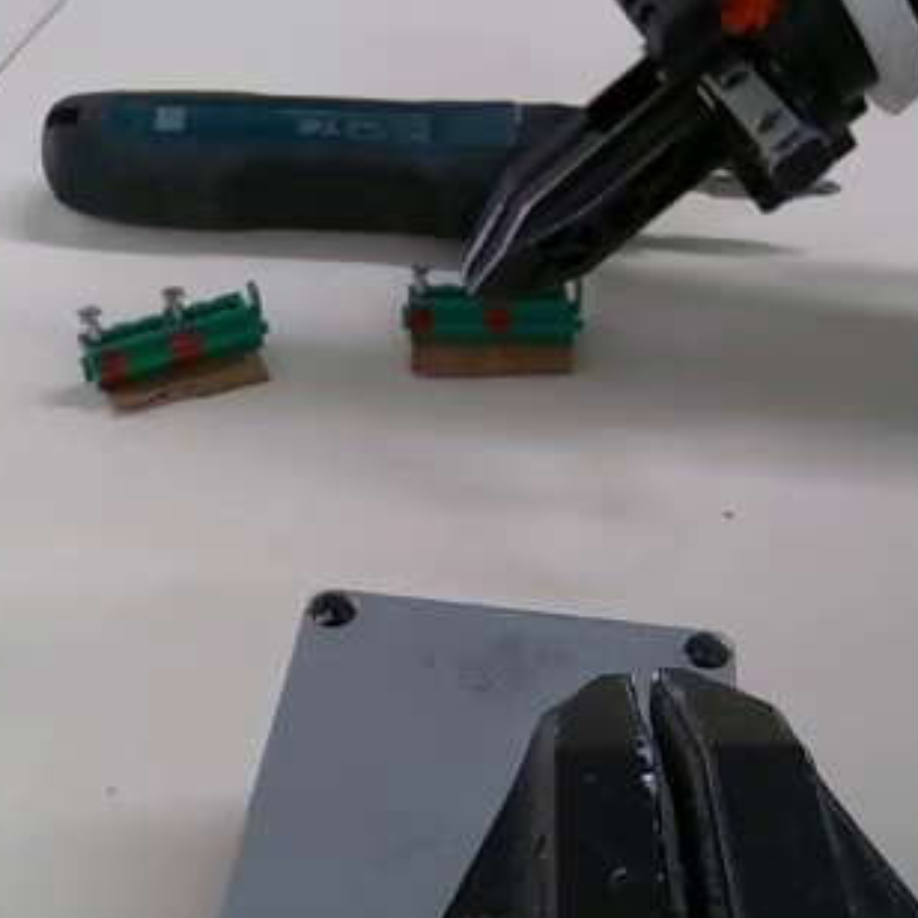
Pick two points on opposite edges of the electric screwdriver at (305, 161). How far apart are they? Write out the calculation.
Physical size ≈ 3.7 cm
Edge pixels: (303, 231), (307, 100)
Size in the image = √((307 - 303)² + (231 - 100)²) = 131 px
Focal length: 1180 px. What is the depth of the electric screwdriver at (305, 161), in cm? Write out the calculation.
Distance from the camera = focal length · physical size / size in the image = 1180 · 3.7 / 131 = 33.3 cm
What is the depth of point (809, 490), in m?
0.294
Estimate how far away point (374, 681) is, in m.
0.183
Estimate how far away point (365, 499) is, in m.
0.290
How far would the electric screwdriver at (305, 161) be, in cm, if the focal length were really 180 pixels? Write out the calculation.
Distance from the camera = focal length · physical size / size in the image = 180 · 3.7 / 131 = 5.1 cm
